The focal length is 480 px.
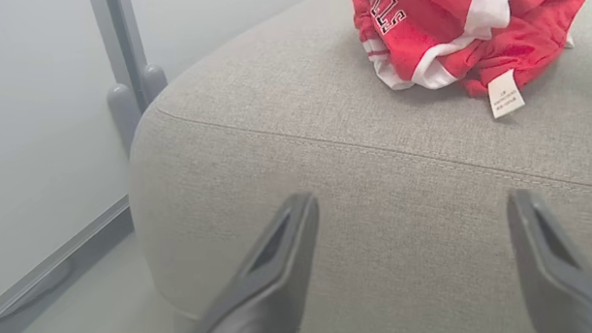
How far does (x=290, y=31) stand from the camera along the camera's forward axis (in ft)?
1.72

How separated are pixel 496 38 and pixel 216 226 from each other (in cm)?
28.1

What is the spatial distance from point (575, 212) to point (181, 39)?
72.7 cm

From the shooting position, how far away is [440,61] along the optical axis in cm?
35.4

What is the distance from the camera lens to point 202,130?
42.8cm

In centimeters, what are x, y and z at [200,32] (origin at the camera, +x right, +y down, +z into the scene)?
(-16.2, -23.7, 90.3)

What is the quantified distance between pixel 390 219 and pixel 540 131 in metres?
0.13

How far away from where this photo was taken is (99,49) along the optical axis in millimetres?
727

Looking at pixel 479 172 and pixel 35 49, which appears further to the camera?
pixel 35 49

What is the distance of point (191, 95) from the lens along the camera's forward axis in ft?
1.50

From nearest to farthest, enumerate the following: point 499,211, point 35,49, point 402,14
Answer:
point 499,211 < point 402,14 < point 35,49

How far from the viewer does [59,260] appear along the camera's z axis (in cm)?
73.2

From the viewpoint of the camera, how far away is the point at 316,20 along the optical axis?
53.9 centimetres

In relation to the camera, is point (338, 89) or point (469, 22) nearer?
point (469, 22)

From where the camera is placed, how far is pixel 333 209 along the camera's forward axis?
37.1 cm

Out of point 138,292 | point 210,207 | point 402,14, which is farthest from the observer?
point 138,292

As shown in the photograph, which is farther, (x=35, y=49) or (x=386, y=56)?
(x=35, y=49)

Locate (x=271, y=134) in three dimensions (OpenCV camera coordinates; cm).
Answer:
(-1.7, -2.6, 39.7)

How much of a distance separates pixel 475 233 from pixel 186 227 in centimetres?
25.5

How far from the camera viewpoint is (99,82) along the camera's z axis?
73.6cm

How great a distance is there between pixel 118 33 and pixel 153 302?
38.3 cm

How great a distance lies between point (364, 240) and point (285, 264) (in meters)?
0.29

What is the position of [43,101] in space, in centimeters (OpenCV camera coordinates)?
(-30.1, -8.0, 66.7)
